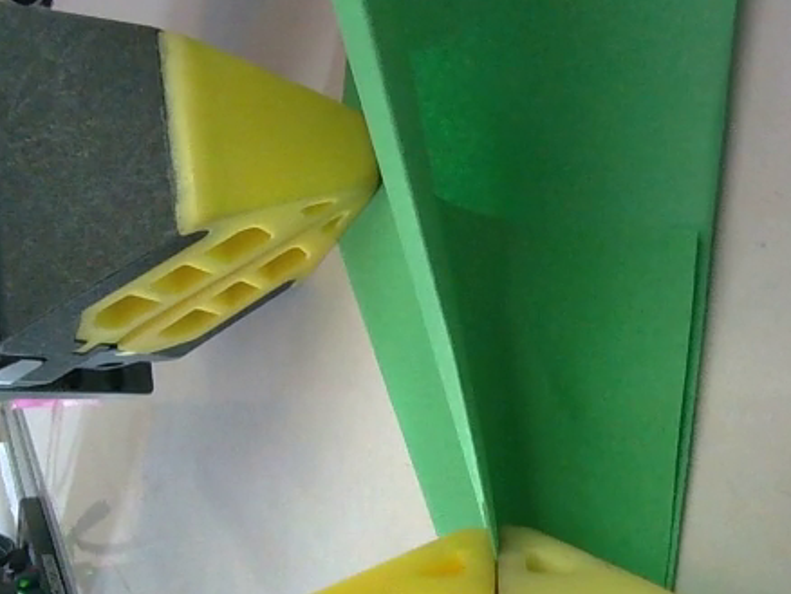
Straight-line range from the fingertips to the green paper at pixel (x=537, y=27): 72 millimetres.
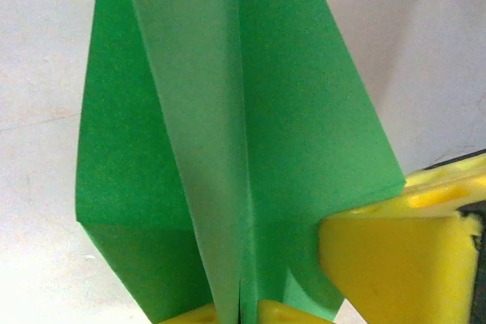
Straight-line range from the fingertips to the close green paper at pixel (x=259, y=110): 60 millimetres.
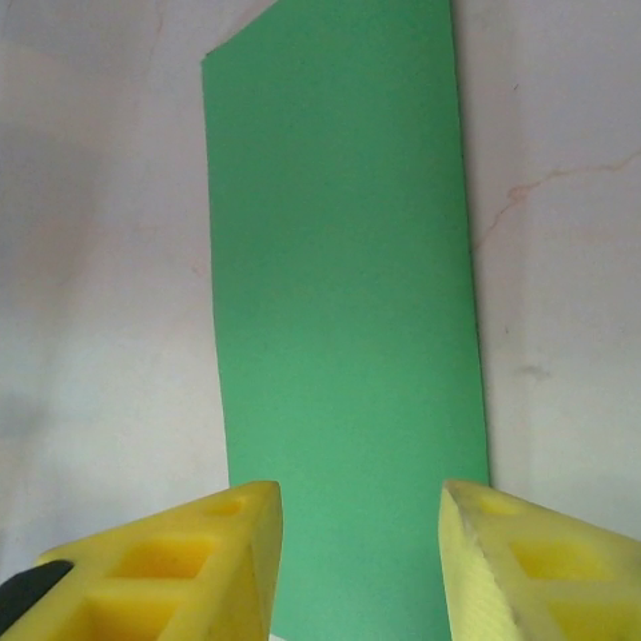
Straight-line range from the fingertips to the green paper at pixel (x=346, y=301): 67 millimetres.
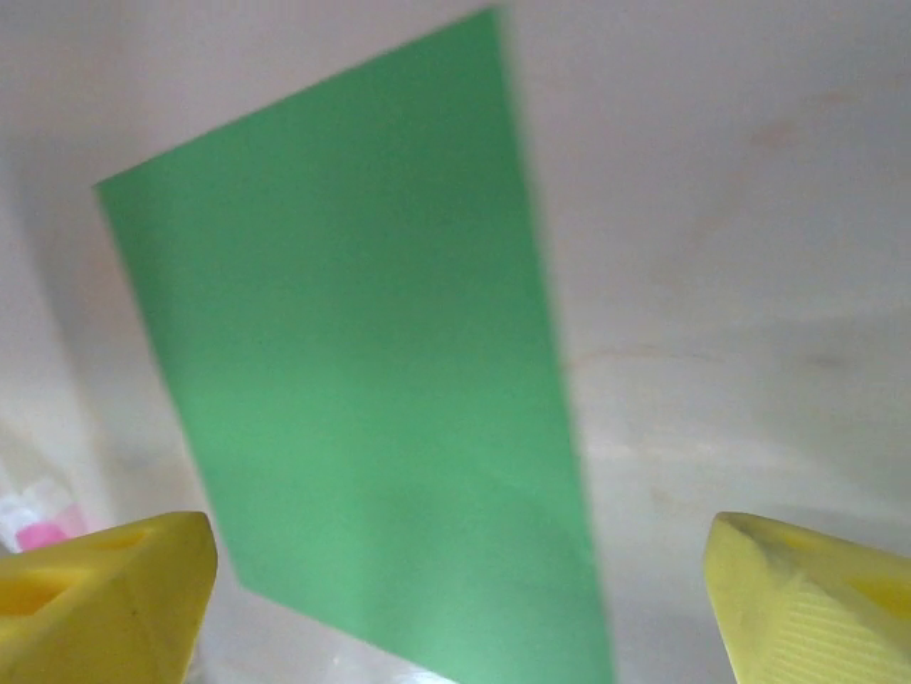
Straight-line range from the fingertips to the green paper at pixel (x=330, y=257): 95 millimetres.
